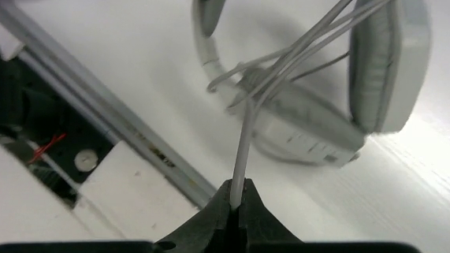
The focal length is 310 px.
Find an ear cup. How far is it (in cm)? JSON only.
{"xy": [373, 49], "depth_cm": 22.0}
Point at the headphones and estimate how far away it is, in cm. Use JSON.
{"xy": [299, 128], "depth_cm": 24.8}
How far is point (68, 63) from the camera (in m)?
0.429
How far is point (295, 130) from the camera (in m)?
0.249
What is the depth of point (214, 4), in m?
0.241
